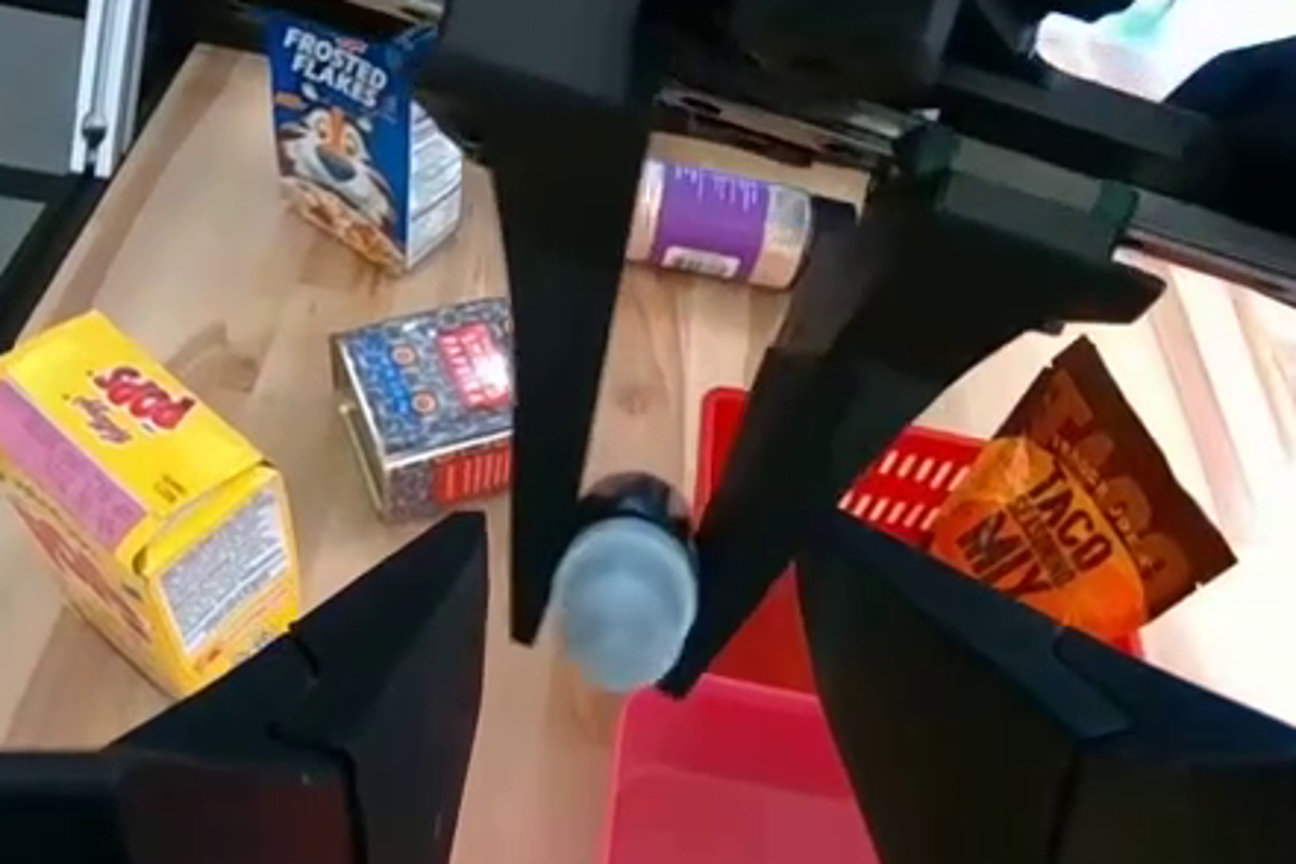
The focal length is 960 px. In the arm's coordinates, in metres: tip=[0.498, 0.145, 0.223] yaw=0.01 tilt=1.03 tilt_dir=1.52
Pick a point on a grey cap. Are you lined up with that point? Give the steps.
Grey cap: at (624, 589)
Going straight down, the gripper lands at: (662, 580)
Gap right in the image ≈ -0.005 m
Gap up in the image ≈ -0.001 m
Image right, in the arm's axes = (cos(yaw), sin(yaw)) = (cos(0.01), sin(0.01)) = (1.000, 0.010)
Image up, in the arm's axes = (-sin(yaw), cos(yaw)) = (-0.010, 1.000)
Move = gap right × image right + gap up × image up = -0.005 × (1.000, 0.010) + (-0.001) × (-0.010, 1.000) = (-0.005, -0.001) m
New position = tip + move = (0.498, 0.145) + (-0.005, -0.001) = (0.493, 0.144) m
Distance to move = √((-0.005)² + (-0.001)²) = 0.005 m
Lined up (within 0.02 m)? 0.005 < 0.02, so yes
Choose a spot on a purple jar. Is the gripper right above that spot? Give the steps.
Purple jar: at (712, 213)
Going straight down, the gripper lands at: (662, 580)
Gap right in the image ≈ 0.067 m
Gap up in the image ≈ 0.277 m
Image right, in the arm's axes = (cos(yaw), sin(yaw)) = (cos(0.01), sin(0.01)) = (1.000, 0.010)
Image up, in the arm's axes = (-sin(yaw), cos(yaw)) = (-0.010, 1.000)
Move = gap right × image right + gap up × image up = 0.067 × (1.000, 0.010) + 0.277 × (-0.010, 1.000) = (0.064, 0.278) m
New position = tip + move = (0.498, 0.145) + (0.064, 0.278) = (0.562, 0.423) m
Distance to move = √(0.064² + 0.278²) = 0.285 m
Lined up (within 0.02 m)? 0.285 ≥ 0.02, so no
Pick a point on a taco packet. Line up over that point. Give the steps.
Taco packet: at (1080, 536)
Going straight down, the gripper lands at: (662, 580)
Gap right in the image ≈ 0.164 m
Gap up in the image ≈ 0.101 m
Image right, in the arm's axes = (cos(yaw), sin(yaw)) = (cos(0.01), sin(0.01)) = (1.000, 0.010)
Image up, in the arm's axes = (-sin(yaw), cos(yaw)) = (-0.010, 1.000)
Move = gap right × image right + gap up × image up = 0.164 × (1.000, 0.010) + 0.101 × (-0.010, 1.000) = (0.163, 0.103) m
New position = tip + move = (0.498, 0.145) + (0.163, 0.103) = (0.661, 0.248) m
Distance to move = √(0.163² + 0.103²) = 0.193 m
Lined up already (within 0.02 m)? 0.193 ≥ 0.02, so no
